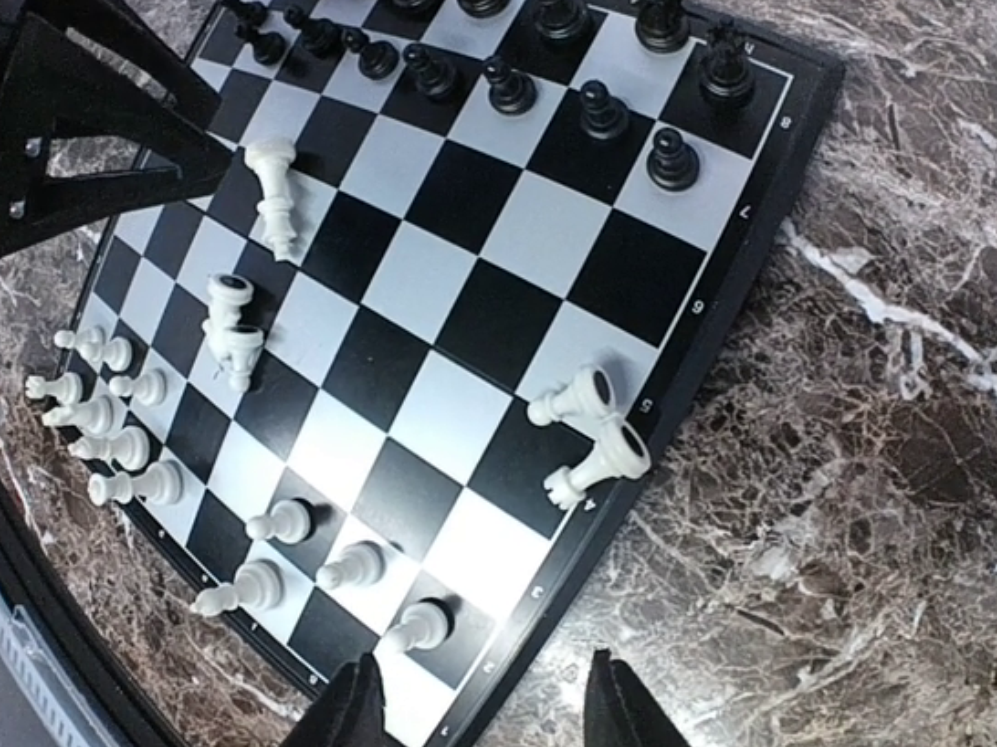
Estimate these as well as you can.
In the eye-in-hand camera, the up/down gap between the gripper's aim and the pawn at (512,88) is 8.9 centimeters up.
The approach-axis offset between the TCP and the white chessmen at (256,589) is 9.3 centimeters.
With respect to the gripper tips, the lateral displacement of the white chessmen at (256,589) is 8.3 centimeters left.
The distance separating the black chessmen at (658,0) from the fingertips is 17.7 centimeters.
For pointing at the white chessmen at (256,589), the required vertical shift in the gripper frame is down.
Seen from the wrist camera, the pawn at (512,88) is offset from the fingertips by 0.9 centimeters right.
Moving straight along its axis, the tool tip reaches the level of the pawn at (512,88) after 14.3 centimeters.
